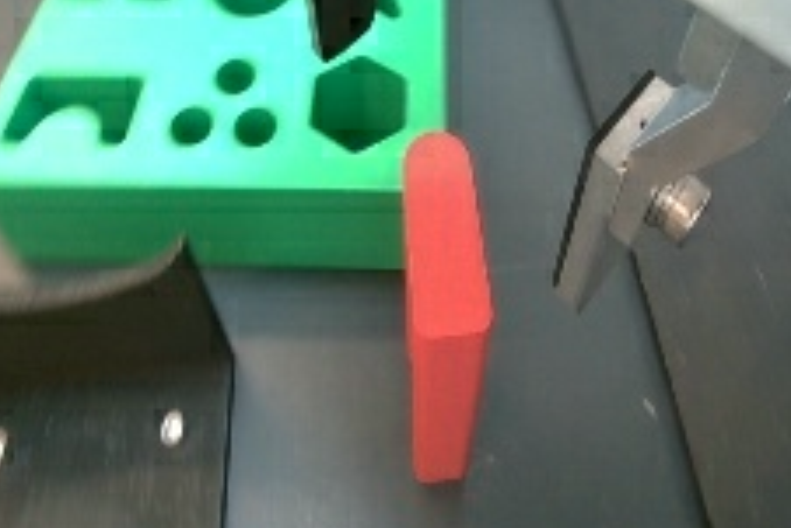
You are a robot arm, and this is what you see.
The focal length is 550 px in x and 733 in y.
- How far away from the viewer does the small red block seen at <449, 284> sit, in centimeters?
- Maybe 17.0cm.
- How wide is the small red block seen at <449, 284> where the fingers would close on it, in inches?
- That'd be about 1.0in.
